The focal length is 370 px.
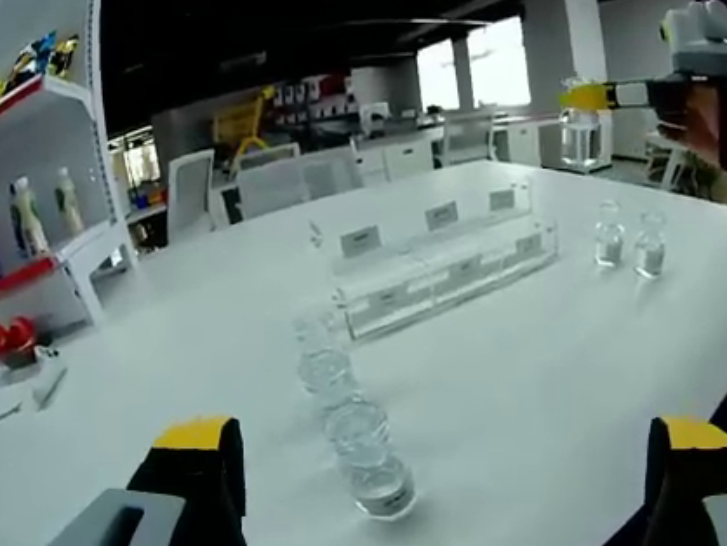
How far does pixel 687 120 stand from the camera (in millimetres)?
227

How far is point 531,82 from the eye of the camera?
400.0cm

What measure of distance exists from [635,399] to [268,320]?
1.540ft

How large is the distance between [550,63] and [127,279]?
186.68 inches

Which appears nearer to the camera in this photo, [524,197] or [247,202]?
[524,197]

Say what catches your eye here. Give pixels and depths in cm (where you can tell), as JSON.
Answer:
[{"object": "clear tiered reagent rack", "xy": [442, 266]}, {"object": "bottle", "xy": [581, 141], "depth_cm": 30.3}]

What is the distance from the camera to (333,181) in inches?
51.37

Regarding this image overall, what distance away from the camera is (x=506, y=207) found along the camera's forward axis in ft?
1.697

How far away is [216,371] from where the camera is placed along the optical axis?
0.435 metres

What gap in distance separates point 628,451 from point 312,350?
271mm

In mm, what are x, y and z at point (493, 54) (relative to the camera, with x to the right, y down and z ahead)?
(1874, -3399, 4732)

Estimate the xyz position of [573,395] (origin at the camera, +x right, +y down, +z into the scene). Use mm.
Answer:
(179, 114, 275)

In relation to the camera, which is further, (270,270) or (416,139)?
(416,139)

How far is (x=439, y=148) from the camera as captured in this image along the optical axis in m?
2.883

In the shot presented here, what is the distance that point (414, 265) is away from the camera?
46.9cm

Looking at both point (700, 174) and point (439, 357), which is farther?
point (700, 174)

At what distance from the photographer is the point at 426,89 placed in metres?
5.476

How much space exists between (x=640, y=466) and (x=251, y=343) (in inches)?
18.03
